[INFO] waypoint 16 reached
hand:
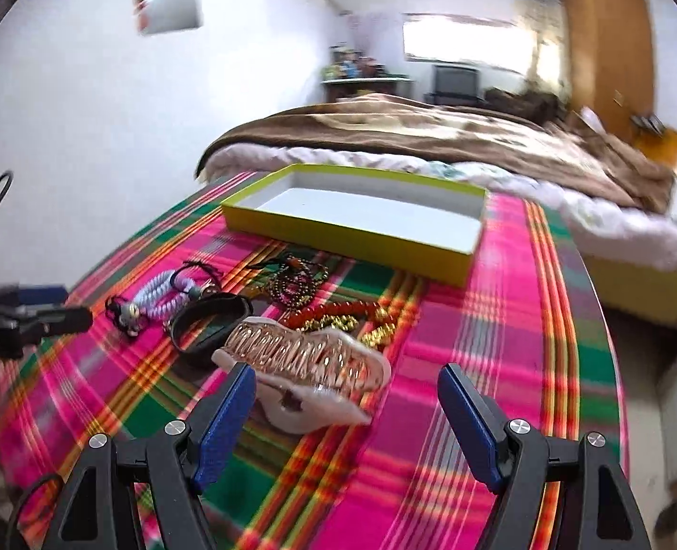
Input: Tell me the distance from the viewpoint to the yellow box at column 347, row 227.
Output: The camera is 23.9 cm from the yellow box at column 347, row 227.
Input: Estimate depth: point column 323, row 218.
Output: Somewhere near 32.2 cm.
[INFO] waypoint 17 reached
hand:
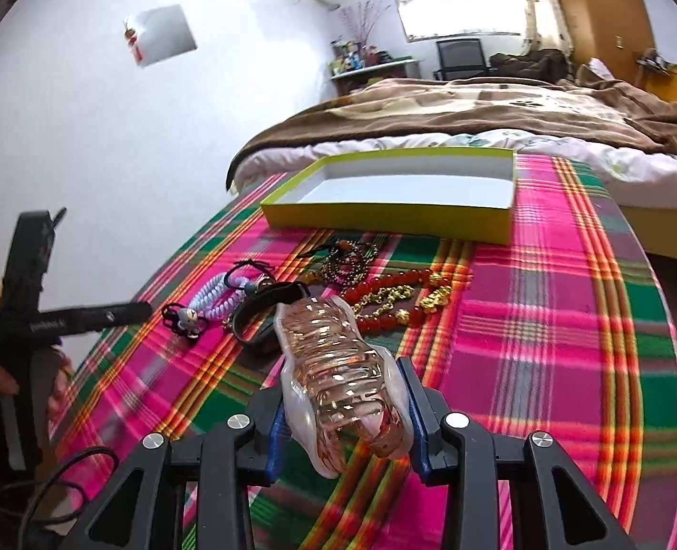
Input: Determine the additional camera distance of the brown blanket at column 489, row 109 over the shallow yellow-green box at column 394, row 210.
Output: 49.0 cm behind.
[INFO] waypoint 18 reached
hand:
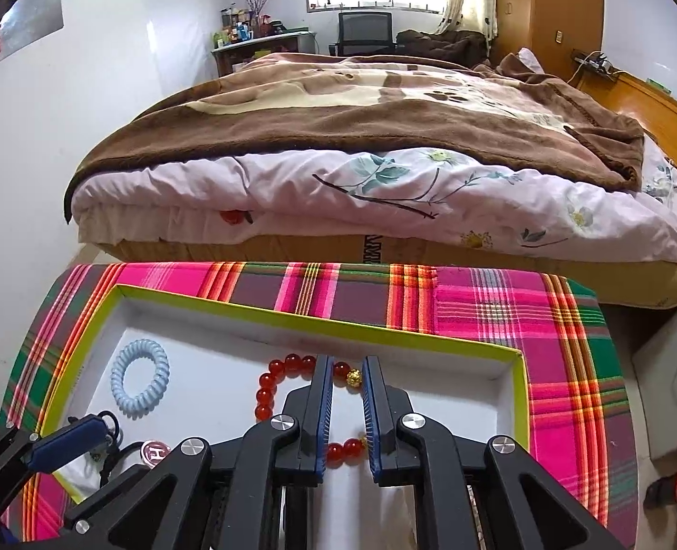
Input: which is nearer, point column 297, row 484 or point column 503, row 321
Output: Point column 297, row 484, I think.
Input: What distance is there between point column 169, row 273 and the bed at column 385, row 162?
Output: Best guess: 34.0 cm.
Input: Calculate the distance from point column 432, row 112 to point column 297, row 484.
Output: About 73.9 cm.
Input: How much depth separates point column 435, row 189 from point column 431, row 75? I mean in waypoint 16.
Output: 185.9 cm.
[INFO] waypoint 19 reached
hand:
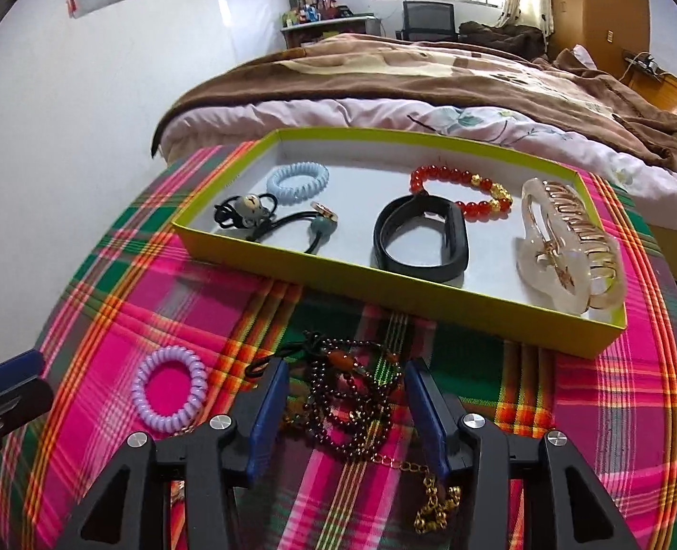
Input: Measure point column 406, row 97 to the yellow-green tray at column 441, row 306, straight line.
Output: I'd say 55.7 cm.
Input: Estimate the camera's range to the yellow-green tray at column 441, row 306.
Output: That's 12.8 cm.
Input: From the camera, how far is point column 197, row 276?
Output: Around 18.9 cm.
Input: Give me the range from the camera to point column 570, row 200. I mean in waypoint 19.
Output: Somewhere near 12.2 cm.
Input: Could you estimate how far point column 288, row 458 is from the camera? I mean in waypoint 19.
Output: I'd say 10.8 cm.
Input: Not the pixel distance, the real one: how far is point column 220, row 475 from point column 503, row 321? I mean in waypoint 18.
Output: I'd say 18.6 cm.
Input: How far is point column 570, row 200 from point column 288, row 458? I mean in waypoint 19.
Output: Best guess: 19.6 cm.
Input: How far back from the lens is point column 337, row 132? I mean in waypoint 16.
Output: That's 89.8 cm.
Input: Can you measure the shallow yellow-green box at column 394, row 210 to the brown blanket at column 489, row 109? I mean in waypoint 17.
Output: Somewhere around 80.6 cm.
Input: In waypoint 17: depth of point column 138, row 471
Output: Looks like 4.6 cm.
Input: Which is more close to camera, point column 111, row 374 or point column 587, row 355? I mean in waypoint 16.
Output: That's point column 587, row 355.
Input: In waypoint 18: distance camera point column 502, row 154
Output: 46.6 cm.
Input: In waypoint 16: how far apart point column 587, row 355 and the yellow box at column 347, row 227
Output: I'd say 21.7 cm.
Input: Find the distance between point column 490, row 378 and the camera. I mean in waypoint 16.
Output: Depth: 15.3 cm.
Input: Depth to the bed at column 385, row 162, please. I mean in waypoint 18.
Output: About 42.4 cm.
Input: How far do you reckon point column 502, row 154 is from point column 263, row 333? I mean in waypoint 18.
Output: roughly 53.8 cm
